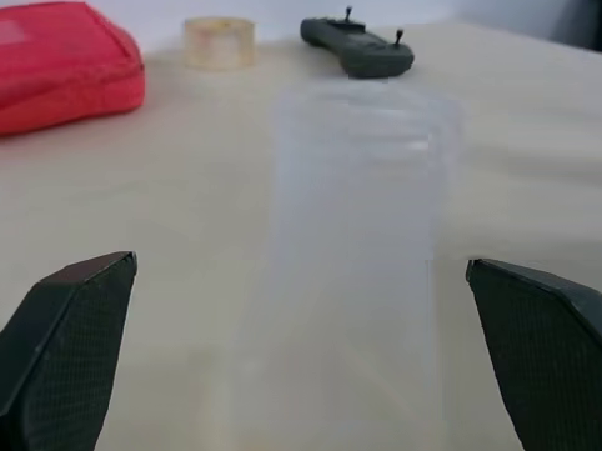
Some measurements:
What depth does the camera see pixel (x=93, y=392) at, in centimeters? Just the number. -> 7.3
Note to self: check how much farther pixel (x=498, y=294) is from the camera than pixel (x=56, y=367). Answer in centimeters. Just the number. -> 3.1
Quick one: depth of pixel (x=553, y=310), in centimeters? Just the number. -> 7.5
how far between pixel (x=508, y=366) and pixel (x=93, y=392)
Answer in centimeters. Just the number. -> 6.9
Tell me if pixel (x=536, y=324) is nearer to the camera than 6 centimeters. (yes/no) -> no
